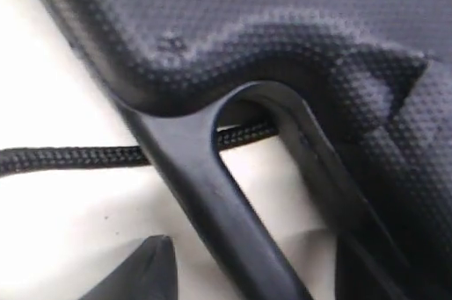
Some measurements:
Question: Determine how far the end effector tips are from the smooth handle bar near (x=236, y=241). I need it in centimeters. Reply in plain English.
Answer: The smooth handle bar near (x=236, y=241) sits 3.0cm from the gripper's fingertips.

